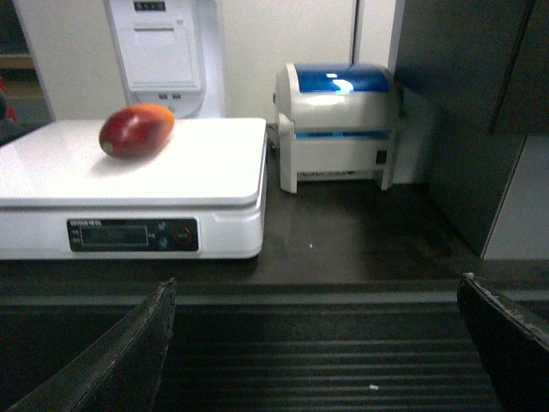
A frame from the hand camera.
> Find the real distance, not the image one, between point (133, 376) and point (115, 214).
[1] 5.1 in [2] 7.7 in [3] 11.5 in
3
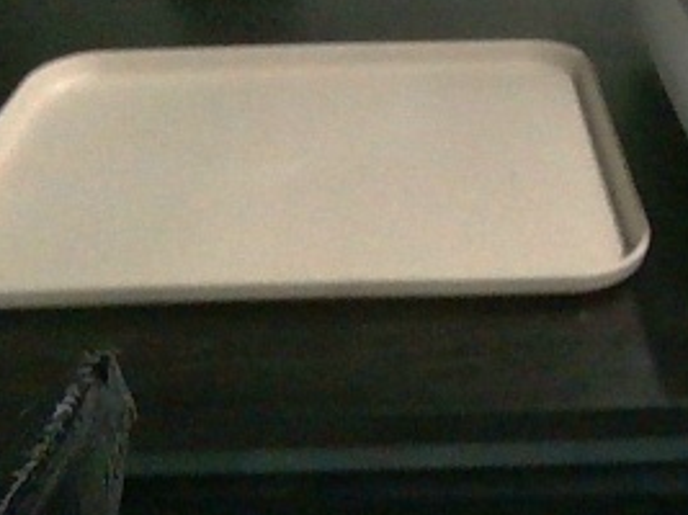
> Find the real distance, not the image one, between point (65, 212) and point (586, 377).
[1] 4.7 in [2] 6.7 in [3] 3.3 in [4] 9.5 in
4
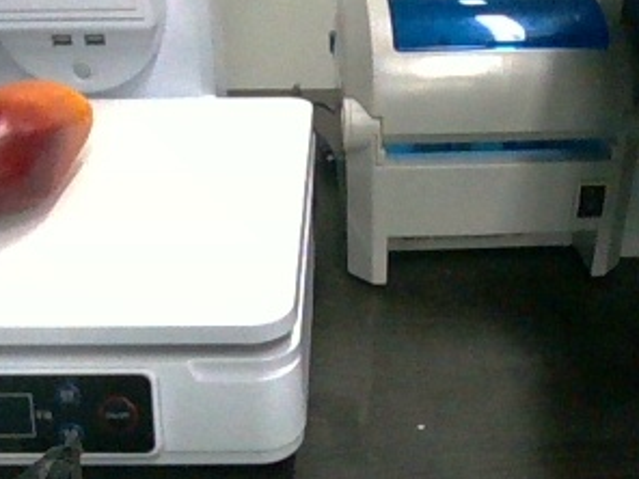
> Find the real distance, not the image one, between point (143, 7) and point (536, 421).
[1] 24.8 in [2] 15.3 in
2
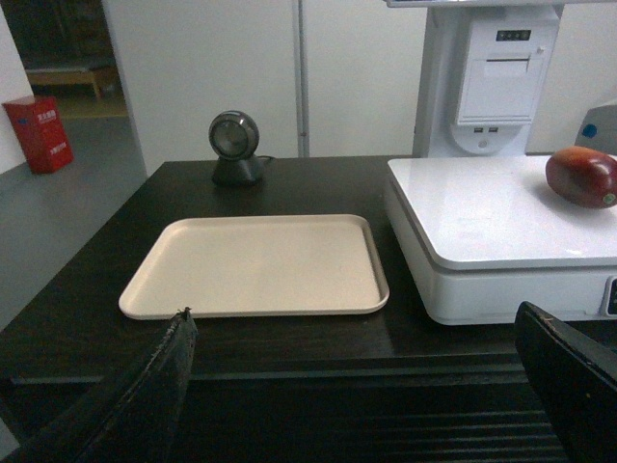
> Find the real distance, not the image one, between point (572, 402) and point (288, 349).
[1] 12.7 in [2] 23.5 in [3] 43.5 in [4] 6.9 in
1
